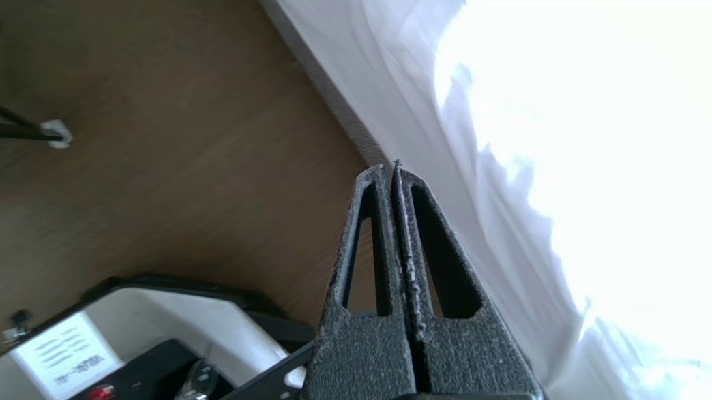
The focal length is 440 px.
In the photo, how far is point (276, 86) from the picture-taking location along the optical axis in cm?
87.9

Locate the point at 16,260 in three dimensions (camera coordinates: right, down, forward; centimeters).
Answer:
(-64.4, 11.5, 81.7)

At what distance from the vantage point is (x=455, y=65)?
364 mm

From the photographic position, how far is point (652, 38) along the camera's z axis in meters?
0.37

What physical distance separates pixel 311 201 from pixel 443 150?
526mm

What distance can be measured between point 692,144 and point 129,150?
862mm

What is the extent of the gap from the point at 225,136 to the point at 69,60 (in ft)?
1.01

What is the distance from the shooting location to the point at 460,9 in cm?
34.9

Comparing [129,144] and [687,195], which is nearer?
[687,195]

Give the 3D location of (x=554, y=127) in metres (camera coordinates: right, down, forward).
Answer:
(0.170, -0.062, 0.375)

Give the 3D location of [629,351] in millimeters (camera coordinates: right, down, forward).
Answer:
(247, 138, 394)

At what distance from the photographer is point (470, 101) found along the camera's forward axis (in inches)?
14.63

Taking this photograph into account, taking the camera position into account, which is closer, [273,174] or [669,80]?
[669,80]

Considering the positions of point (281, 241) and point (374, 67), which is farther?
point (281, 241)

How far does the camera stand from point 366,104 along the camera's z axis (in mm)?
548

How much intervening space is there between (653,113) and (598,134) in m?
0.05

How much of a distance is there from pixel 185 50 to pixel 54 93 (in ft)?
0.82

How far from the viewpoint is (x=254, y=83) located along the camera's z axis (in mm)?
868

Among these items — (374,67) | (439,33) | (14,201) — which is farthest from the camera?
(14,201)

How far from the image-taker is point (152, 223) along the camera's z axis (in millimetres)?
859

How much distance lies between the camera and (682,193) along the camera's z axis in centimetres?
39.2

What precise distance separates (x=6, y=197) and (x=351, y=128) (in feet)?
2.16

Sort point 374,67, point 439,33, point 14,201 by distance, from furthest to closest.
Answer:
point 14,201 → point 374,67 → point 439,33
